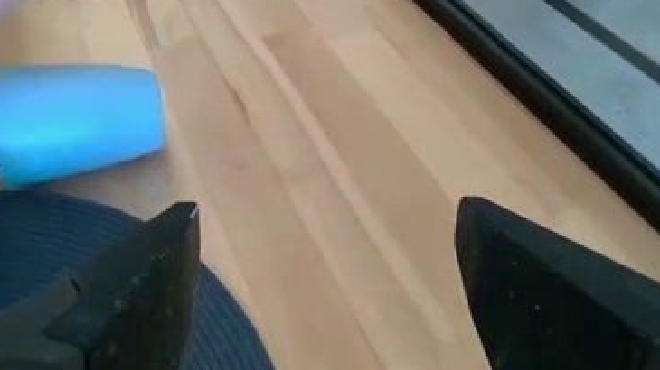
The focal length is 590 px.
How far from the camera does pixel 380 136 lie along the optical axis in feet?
1.385

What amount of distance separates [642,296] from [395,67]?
412 millimetres

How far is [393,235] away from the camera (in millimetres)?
368

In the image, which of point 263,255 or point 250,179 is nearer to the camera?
point 263,255

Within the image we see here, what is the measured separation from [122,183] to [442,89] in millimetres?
247

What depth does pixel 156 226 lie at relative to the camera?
92 millimetres

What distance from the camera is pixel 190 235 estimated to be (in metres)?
0.093

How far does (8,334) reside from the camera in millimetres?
58

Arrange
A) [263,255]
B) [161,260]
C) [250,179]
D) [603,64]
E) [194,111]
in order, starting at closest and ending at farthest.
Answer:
[161,260] → [263,255] → [250,179] → [194,111] → [603,64]

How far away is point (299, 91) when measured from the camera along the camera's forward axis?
1.471 feet

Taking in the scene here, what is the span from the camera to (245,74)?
0.459 m

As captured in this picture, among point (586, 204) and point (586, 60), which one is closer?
point (586, 204)

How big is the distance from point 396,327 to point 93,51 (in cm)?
33.2

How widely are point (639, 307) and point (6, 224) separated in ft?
1.209

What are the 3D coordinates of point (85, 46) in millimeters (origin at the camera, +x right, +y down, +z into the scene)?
(-209, -118, 475)

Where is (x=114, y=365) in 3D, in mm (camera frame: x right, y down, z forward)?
(-23, 20, 63)

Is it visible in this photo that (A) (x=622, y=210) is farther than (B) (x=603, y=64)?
No

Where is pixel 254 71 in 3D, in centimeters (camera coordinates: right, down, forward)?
(-6.1, -9.1, 46.2)

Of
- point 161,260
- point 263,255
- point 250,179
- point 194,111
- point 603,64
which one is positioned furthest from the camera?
point 603,64

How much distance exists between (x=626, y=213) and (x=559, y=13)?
1.881 m

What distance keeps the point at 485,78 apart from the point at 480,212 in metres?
0.388

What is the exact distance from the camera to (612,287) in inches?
2.95

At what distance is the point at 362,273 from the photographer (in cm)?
35.0
